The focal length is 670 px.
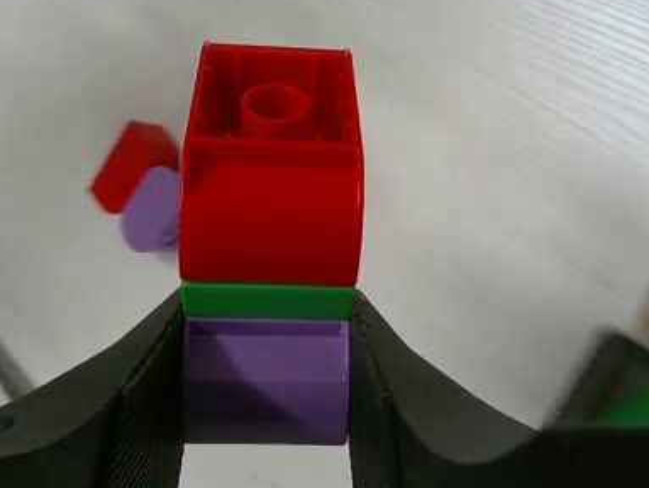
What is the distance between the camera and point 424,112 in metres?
0.37

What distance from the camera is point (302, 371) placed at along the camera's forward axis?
12.1 cm

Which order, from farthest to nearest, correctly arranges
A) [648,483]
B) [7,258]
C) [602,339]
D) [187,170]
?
[7,258], [602,339], [187,170], [648,483]

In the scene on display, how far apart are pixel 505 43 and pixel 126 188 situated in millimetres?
260

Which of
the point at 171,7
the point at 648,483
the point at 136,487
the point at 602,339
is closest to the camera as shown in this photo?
the point at 648,483

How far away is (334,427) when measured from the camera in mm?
124

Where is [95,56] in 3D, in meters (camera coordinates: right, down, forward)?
(-0.180, -0.147, 0.510)

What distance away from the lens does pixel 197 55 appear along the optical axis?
45.5 cm

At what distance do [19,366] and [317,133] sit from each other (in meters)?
0.52

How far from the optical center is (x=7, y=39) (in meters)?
0.57

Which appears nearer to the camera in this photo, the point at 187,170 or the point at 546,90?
the point at 187,170

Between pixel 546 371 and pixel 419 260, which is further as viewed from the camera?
pixel 419 260

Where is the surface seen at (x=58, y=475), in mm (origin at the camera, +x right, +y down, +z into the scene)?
(-25, 22, 62)

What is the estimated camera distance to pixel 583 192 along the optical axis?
0.33m

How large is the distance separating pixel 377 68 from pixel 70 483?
0.35m

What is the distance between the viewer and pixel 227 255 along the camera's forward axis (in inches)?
4.59

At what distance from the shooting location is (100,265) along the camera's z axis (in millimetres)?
508

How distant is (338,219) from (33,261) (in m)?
0.50

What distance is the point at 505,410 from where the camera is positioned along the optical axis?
347 mm

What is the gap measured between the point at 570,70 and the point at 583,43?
0.046 ft

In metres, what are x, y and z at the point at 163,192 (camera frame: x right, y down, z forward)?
(-0.105, -0.034, 0.429)

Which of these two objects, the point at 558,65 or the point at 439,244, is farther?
the point at 439,244
